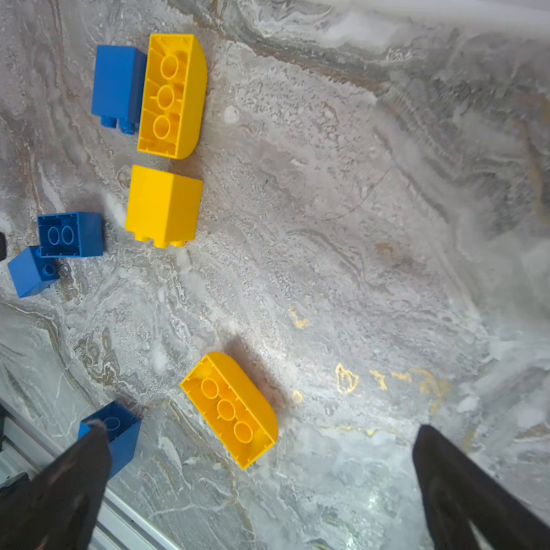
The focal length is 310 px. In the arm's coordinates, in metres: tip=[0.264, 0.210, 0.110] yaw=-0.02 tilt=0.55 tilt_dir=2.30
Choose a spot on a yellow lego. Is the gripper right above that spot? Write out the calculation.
Yellow lego: pixel (175, 86)
Going straight down, the gripper lands at: (322, 348)
Error right in the picture ~ -0.089 m
Error up in the picture ~ 0.147 m
Picture right, in the arm's axes = (cos(yaw), sin(yaw)) = (cos(-0.02), sin(-0.02)) = (1.000, -0.020)
Picture up, in the arm's axes = (-sin(yaw), cos(yaw)) = (0.020, 1.000)
Move = error right * picture right + error up * picture up = -0.089 * (1.000, -0.020) + 0.147 * (0.020, 1.000) = (-0.086, 0.149) m
New position = tip + move = (0.264, 0.210) + (-0.086, 0.149) = (0.178, 0.359) m
Distance to move = sqrt((-0.086)**2 + 0.149**2) = 0.172 m
Lined up (within 0.02 m)? 0.172 >= 0.02, so no
